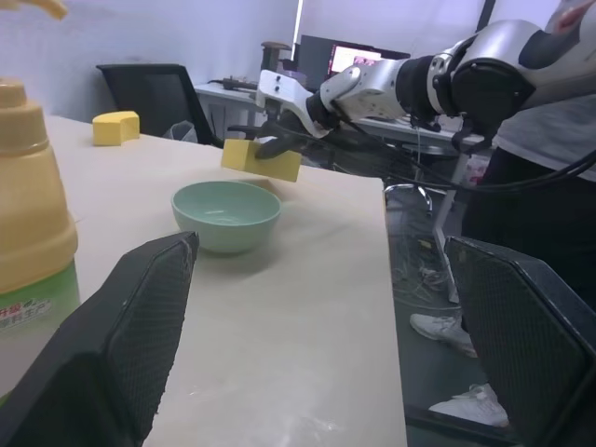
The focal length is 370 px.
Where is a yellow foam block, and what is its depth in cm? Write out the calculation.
Position in the image: (115, 128)
Edges: (93, 130), (139, 127)
Span in pixels = sqrt((139 - 93)^2 + (130 - 127)^2) = 46 px
Actual span ≈ 9.7 cm
Distance from the camera = focal length * actual span / span in pixels = 370 * 9.7 / 46 = 78.0 cm
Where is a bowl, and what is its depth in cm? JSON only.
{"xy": [233, 216], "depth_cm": 47.4}
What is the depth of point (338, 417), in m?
0.26
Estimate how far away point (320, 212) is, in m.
0.56
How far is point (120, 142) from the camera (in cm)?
75.0
